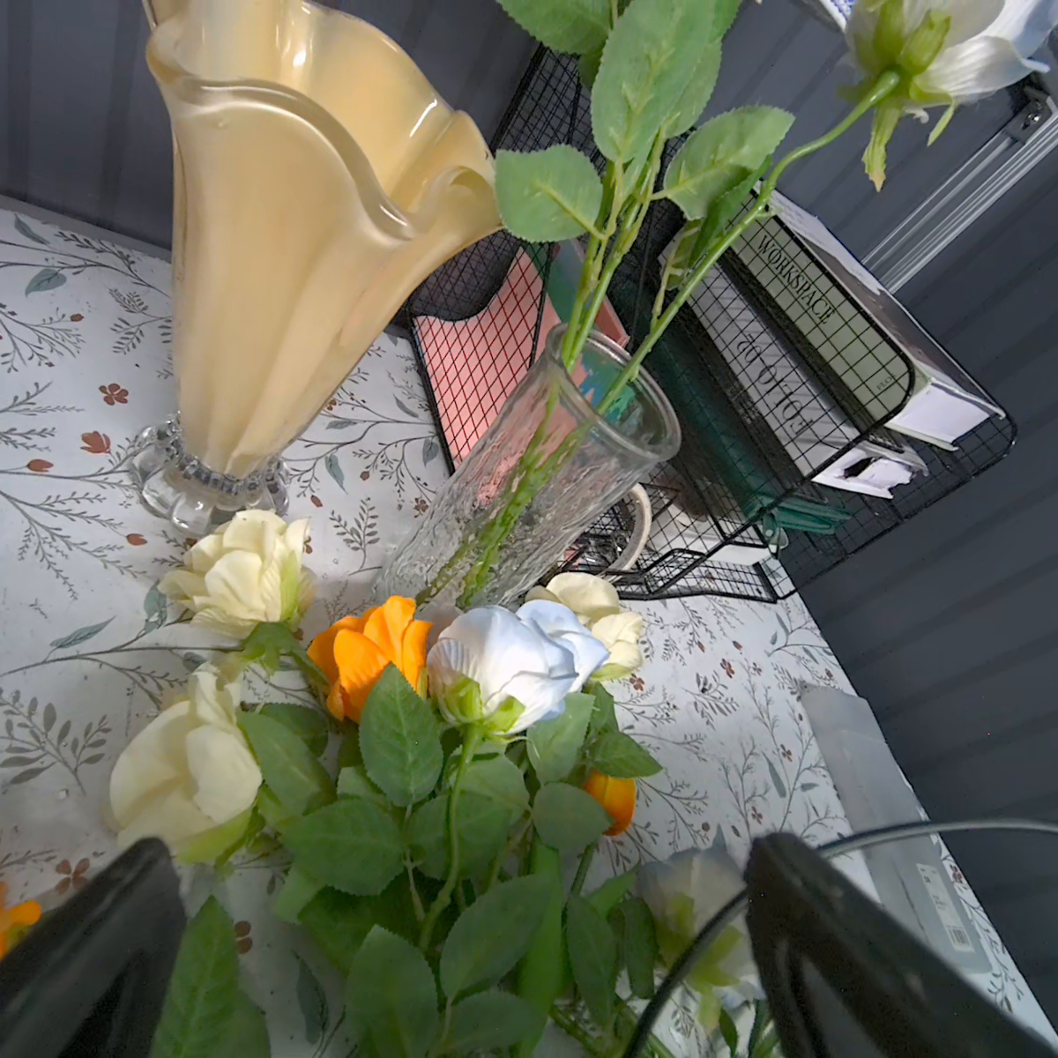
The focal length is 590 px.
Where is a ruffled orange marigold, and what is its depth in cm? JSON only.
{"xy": [373, 641], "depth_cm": 29.3}
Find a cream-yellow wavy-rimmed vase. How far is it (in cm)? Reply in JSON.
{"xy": [331, 170], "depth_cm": 18.8}
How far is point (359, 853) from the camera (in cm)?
25.0
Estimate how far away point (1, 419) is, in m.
0.32
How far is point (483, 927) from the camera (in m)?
0.24
